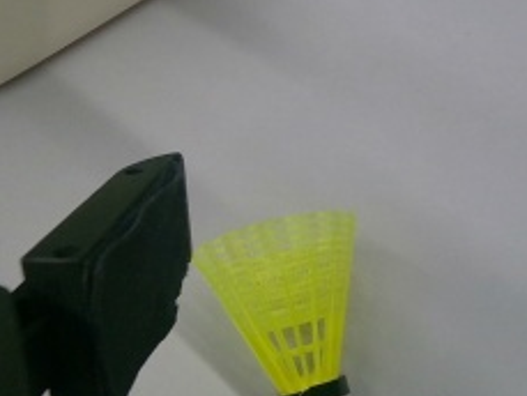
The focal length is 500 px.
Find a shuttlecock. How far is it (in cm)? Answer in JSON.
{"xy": [277, 265], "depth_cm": 16.8}
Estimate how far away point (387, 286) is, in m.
0.217
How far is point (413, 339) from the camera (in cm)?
20.3
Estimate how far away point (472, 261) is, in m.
0.223
